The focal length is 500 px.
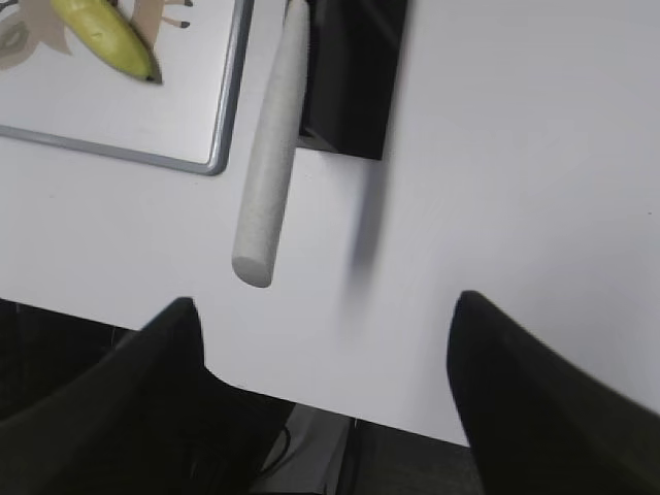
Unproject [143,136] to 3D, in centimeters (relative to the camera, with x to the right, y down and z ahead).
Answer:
(-14.0, -6.8, 37.7)

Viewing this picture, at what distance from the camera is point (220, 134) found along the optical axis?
367 mm

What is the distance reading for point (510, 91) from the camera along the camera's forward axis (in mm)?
343

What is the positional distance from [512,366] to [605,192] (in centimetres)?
29.5

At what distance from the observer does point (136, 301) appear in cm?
38.8

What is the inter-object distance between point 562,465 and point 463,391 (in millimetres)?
42

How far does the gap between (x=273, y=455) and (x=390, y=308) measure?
0.471 m

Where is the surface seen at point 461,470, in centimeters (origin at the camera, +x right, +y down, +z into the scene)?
(28.1, 52.7, 110.9)

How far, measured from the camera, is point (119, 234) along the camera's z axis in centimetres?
38.8

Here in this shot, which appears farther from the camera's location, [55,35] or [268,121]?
[55,35]

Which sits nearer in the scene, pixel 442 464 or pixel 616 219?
pixel 616 219

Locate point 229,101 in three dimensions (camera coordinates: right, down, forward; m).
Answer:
(-0.074, -0.092, 0.367)

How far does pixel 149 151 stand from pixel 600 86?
31.7 centimetres

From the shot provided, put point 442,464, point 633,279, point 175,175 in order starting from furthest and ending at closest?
1. point 442,464
2. point 175,175
3. point 633,279

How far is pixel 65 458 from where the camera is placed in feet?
0.204

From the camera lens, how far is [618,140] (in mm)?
334

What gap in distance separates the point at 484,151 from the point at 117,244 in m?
0.279

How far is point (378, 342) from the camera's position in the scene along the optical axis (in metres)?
0.362

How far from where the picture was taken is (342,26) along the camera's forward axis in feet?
0.909

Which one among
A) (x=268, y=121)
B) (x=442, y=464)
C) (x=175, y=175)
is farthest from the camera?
(x=442, y=464)

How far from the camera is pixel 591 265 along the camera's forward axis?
33.9 centimetres

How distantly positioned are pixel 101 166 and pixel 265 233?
0.746 ft

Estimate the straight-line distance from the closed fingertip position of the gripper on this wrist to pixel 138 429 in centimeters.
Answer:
4.8

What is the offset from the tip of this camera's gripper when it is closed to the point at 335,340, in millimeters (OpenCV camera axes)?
(4, 56, 246)

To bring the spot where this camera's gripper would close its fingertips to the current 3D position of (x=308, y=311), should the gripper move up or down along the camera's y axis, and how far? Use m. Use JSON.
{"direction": "down", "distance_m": 0.036}

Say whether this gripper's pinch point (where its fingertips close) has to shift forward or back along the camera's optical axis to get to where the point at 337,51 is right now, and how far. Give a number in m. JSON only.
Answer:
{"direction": "forward", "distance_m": 0.159}

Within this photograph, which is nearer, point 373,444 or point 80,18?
point 80,18
